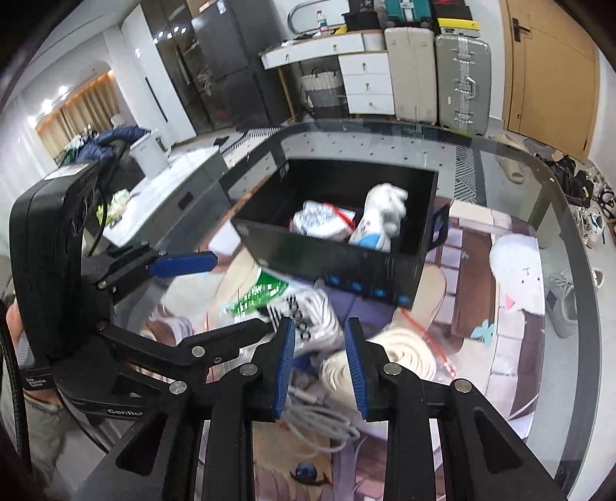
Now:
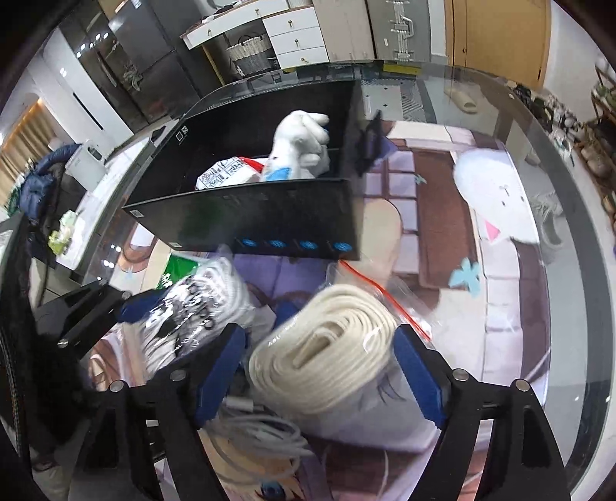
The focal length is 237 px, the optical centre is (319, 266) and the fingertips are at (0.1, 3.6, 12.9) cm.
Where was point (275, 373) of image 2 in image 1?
[342, 378]
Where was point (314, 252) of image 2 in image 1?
[381, 297]
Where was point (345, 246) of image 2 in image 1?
[405, 298]
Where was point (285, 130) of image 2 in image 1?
[377, 201]
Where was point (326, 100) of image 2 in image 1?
[409, 181]
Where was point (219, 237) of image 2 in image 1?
[309, 269]
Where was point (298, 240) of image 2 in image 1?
[373, 287]
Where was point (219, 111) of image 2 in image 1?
[319, 162]
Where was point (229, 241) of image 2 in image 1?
[319, 274]
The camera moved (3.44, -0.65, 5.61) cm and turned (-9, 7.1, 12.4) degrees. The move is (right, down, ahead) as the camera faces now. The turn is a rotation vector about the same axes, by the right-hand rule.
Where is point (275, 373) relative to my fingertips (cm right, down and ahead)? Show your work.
In image 1: (342, 378)
Lens distortion: too large to triangulate
Estimated depth ≈ 11.6 cm
Right of the camera ≈ -2.4 cm
Down from the camera ≈ 5.7 cm
Offset = (right, down, depth) − fingertips = (-2.4, 5.7, 11.6) − (0.1, 3.6, 12.9) = (-2.5, 2.1, -1.3) cm
Between the fingers? maybe
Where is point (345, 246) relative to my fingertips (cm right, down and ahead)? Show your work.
In image 1: (405, 298)
Lens distortion: too large to triangulate
Estimated depth ≈ 13.7 cm
Right of the camera = (x − centre x) × depth ÷ focal length = (345 − 319) × 13.7 ÷ 237 = 1.5 cm
Down from the camera = (y − centre y) × depth ÷ focal length = (246 − 266) × 13.7 ÷ 237 = -1.2 cm
Offset = (right, down, depth) − fingertips = (1.5, -1.2, 13.7) − (0.1, 3.6, 12.9) = (1.4, -4.8, 0.8) cm
Between the fingers? no
